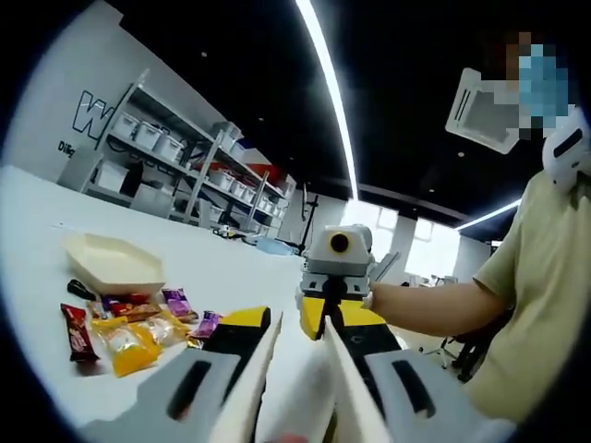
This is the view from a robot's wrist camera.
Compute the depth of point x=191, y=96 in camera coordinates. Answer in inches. 91.8
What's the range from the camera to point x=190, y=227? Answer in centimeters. 119.1
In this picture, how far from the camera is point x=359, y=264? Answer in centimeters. 23.4
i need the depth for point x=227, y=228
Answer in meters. 1.393
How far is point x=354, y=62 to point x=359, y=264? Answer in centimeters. 237.5
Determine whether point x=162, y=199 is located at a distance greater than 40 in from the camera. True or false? true
